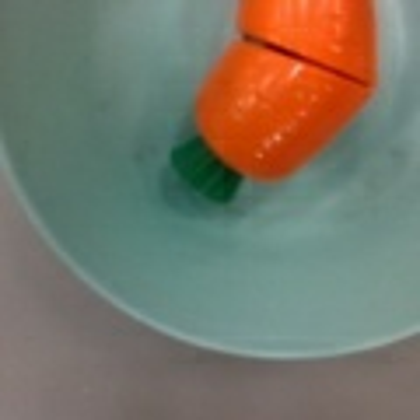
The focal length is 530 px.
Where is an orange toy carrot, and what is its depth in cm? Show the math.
Position in the image: (278, 96)
Opposite edges: (217, 66), (343, 125)
Size in pixels = √((343 - 217)² + (125 - 66)²) = 139 px
Physical size ≈ 3.4 cm
Distance = focal length · physical size / size in pixels = 530 · 3.4 / 139 = 13.0 cm
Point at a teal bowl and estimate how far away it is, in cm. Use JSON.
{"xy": [96, 96], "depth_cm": 14.2}
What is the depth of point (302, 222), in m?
0.163
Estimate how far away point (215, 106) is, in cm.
13.0
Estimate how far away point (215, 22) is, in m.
0.150
